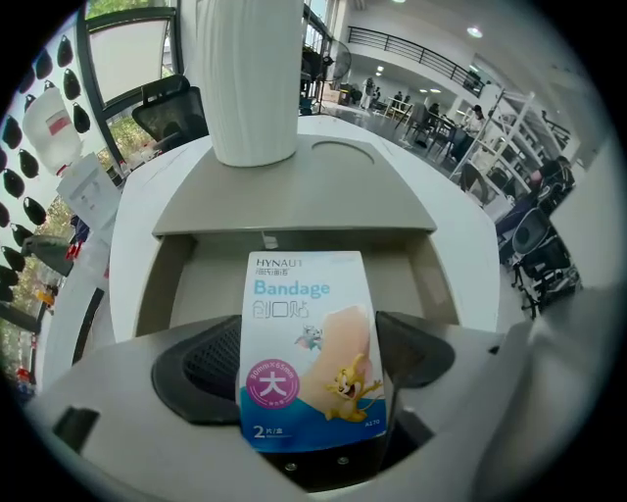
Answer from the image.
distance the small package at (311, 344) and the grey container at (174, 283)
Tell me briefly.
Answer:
11.3 cm or so.
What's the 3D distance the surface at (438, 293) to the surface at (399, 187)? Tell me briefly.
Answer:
approx 11.3 cm
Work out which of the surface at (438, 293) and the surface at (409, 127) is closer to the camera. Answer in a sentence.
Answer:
The surface at (438, 293) is nearer the lens.
